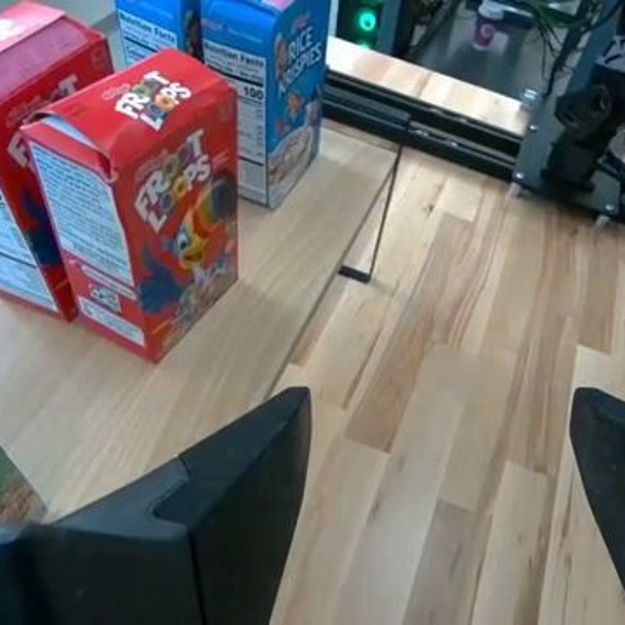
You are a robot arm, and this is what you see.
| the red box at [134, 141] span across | 7.8 cm |
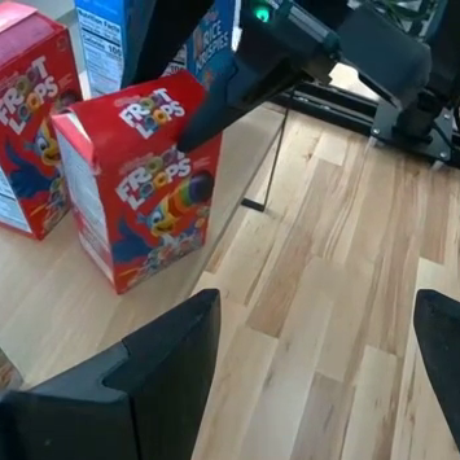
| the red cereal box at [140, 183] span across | 8.3 cm |
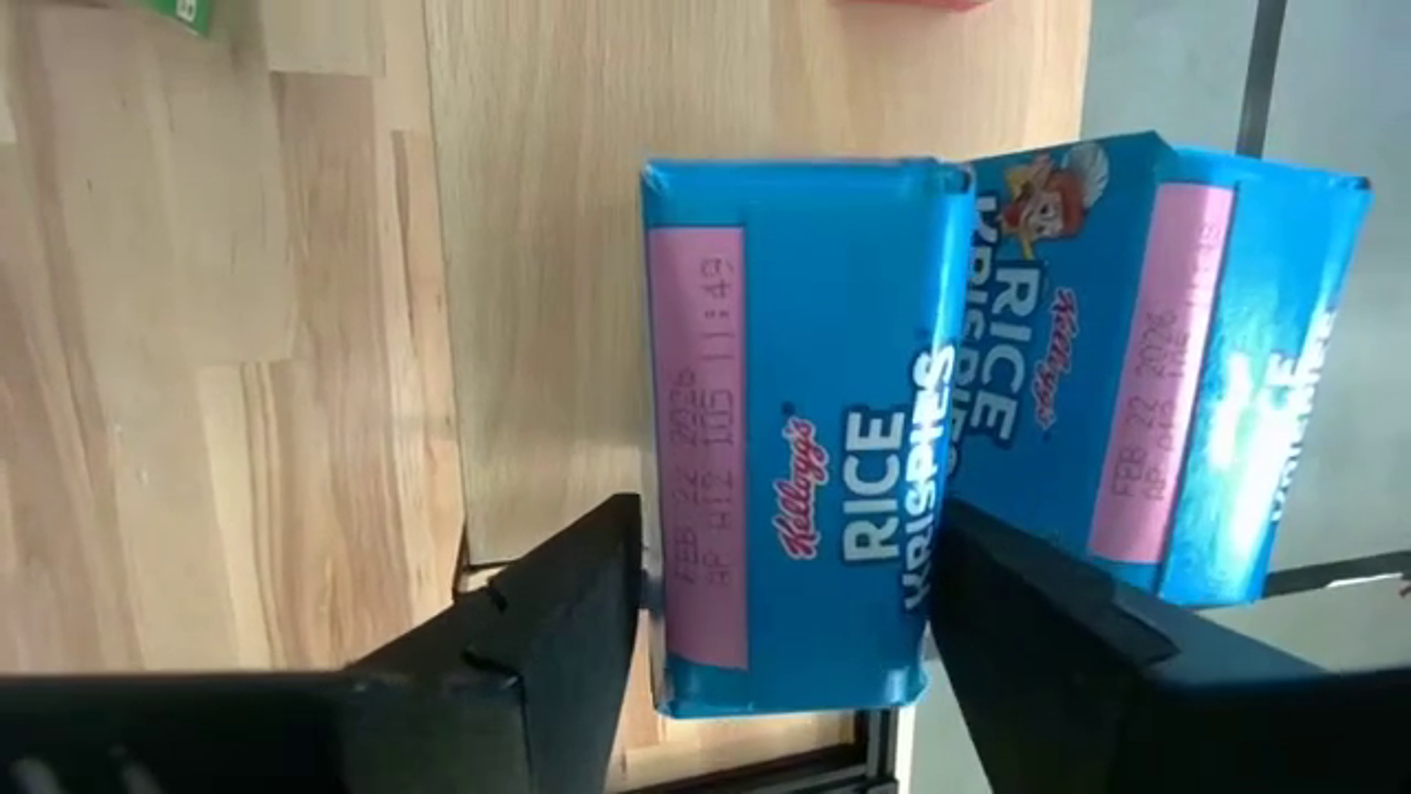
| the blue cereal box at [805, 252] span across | 3.5 cm |
